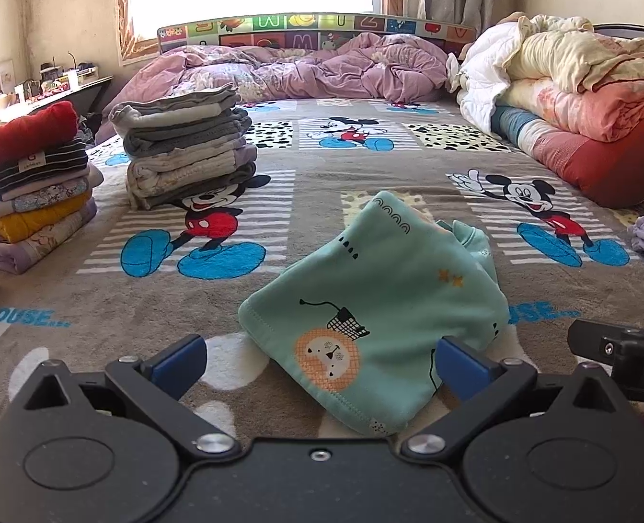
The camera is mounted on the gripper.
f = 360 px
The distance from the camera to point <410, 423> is 25.6 cm.
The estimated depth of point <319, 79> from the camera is 138.3 cm.
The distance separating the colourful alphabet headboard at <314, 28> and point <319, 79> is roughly 41.8 cm.
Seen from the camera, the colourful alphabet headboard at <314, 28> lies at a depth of 152.4 cm.
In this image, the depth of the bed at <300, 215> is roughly 53.3 cm.
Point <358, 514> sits 4.4 cm from the camera.
